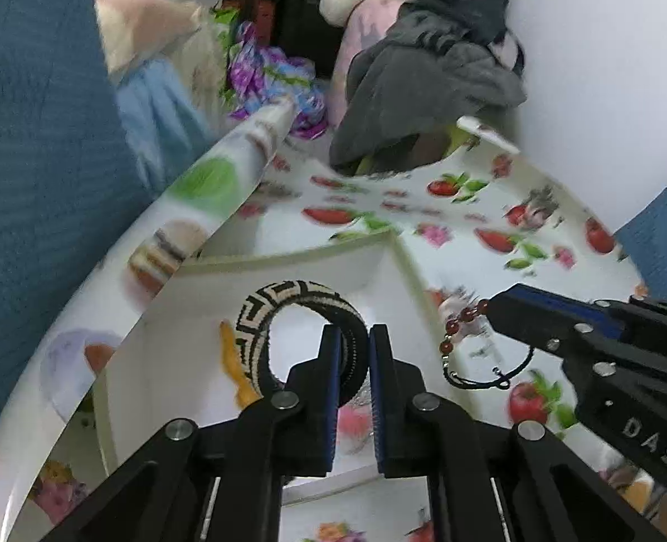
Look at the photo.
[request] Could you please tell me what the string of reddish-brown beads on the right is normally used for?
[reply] It is normally worn as jewellery, such as a bracelet.
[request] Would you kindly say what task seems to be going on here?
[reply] The gripper seems to be moving a black-and-cream patterned ring into or out of an open white box.
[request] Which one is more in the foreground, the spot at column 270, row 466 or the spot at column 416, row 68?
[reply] The spot at column 270, row 466
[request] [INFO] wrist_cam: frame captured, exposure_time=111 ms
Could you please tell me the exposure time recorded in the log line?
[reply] 111 ms
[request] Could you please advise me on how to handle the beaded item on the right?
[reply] Lift it gently and avoid pulling on it, so that the string doesn't snap and the beads don't scatter.
